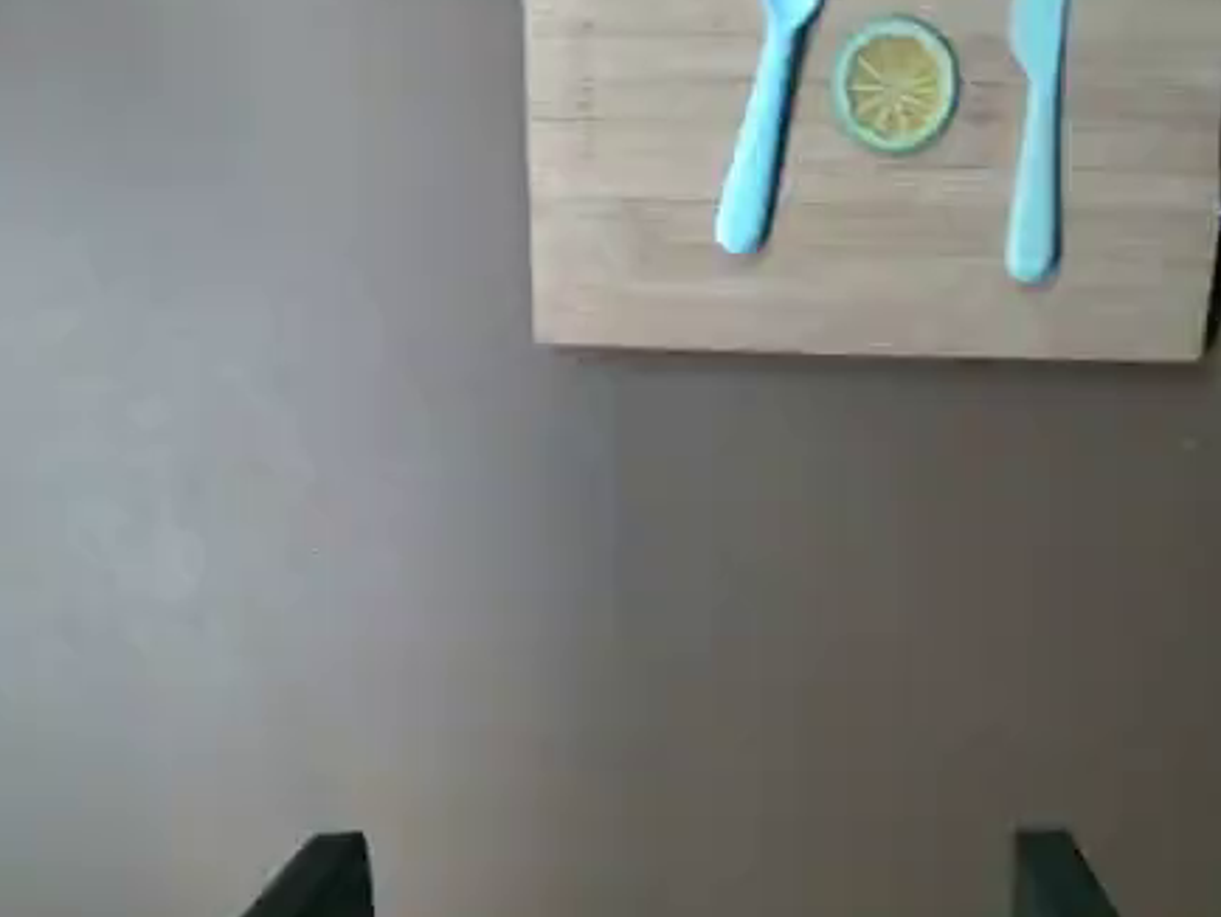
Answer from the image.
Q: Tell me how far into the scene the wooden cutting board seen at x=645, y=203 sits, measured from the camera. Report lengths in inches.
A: 20.6
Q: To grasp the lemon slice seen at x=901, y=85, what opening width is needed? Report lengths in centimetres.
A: 5.9
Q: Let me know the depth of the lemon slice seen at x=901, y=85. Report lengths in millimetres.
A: 504
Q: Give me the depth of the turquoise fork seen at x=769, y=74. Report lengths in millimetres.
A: 502
